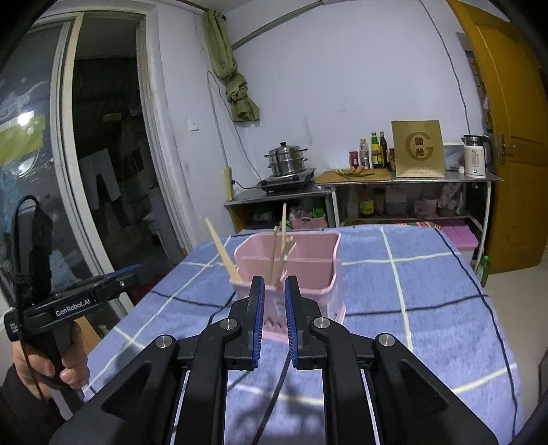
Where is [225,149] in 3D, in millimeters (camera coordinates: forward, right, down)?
(1460, -353, -594)

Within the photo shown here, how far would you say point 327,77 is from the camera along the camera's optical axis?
123.6 cm

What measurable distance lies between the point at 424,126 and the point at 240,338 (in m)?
1.194

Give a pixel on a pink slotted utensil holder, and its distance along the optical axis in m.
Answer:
[319,260], 0.268 m

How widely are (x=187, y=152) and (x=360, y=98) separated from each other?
1257 mm

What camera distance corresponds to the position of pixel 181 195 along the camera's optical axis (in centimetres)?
120.5

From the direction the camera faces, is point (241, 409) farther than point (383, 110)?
No

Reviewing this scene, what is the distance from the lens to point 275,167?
4.577ft

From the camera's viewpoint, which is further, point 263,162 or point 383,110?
point 263,162

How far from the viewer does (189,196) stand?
122.2 cm

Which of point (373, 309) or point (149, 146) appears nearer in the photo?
point (373, 309)

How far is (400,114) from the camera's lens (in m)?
1.133

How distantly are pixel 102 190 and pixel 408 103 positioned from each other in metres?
3.286

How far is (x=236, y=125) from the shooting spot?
1593mm

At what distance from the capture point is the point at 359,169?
1.196 meters

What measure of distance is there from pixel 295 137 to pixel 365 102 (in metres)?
0.629

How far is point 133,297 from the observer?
171.6 centimetres

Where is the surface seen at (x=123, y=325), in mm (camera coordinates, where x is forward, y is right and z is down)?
(373, -359, 230)
